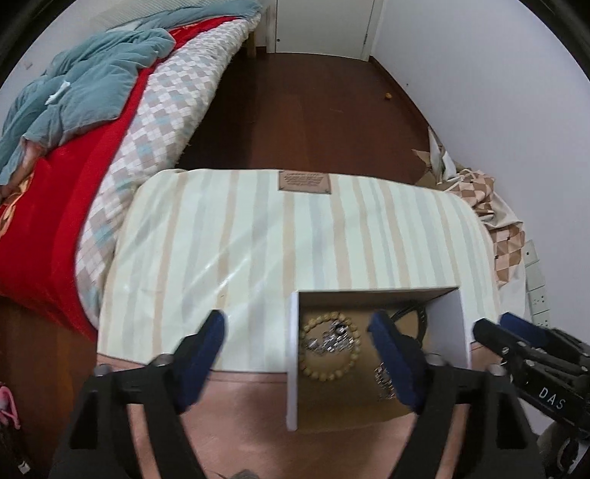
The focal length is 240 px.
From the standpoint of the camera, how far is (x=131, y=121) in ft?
1.155

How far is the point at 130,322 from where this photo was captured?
0.737ft

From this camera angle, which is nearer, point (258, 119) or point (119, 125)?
point (119, 125)

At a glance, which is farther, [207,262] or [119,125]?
[119,125]

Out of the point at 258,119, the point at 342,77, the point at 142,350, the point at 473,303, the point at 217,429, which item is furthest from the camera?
the point at 342,77

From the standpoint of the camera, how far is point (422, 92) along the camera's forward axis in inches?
42.73

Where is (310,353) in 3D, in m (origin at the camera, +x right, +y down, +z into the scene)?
(0.016, 0.121, 0.229)

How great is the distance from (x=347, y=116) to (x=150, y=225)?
1.228m

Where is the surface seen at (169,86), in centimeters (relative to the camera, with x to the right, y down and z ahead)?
(-31.1, -38.6, 42.9)

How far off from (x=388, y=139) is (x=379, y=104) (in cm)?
37.8

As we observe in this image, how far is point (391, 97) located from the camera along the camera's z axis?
135.0 cm

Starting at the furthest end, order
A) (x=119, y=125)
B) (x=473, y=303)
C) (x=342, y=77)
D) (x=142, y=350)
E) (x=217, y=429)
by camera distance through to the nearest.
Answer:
(x=342, y=77) > (x=119, y=125) > (x=473, y=303) > (x=142, y=350) > (x=217, y=429)

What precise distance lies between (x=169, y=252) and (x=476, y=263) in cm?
45.1

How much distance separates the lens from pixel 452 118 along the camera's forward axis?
0.888 metres

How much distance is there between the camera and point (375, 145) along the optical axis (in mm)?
1076

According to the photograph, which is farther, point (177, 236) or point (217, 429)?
point (177, 236)

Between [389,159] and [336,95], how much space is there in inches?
23.63

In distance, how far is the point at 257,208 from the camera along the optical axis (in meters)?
0.304

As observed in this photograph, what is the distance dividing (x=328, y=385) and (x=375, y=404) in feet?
0.196

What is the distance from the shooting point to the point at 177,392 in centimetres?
6.1

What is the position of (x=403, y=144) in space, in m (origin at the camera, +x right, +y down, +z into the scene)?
(0.592, -0.523, 1.108)

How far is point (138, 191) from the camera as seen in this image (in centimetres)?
31.1

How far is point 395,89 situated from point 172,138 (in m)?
1.677
